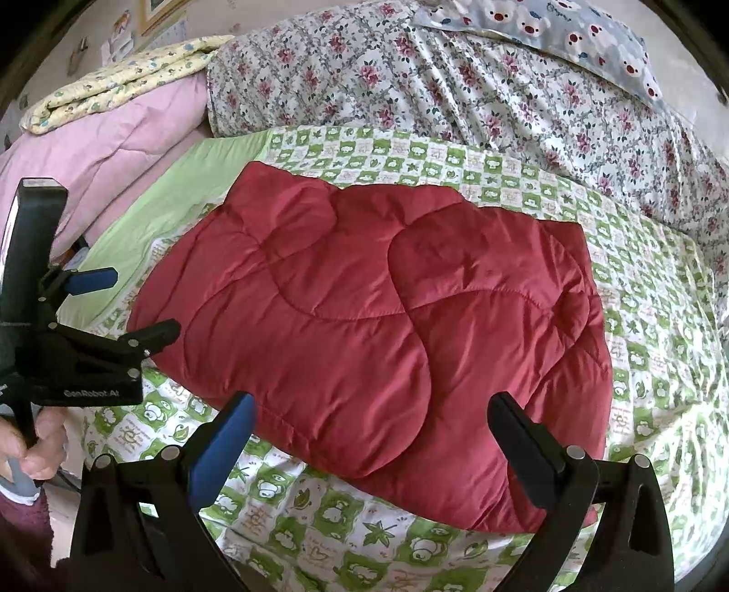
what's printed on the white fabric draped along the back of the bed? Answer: pink or red flowers with grey leaves
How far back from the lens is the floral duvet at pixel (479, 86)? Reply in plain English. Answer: The floral duvet at pixel (479, 86) lies at roughly 387mm from the camera.
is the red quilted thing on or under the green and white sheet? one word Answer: On
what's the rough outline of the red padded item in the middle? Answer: It's a rough, uneven four-sided shape.
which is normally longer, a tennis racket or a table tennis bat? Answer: a tennis racket
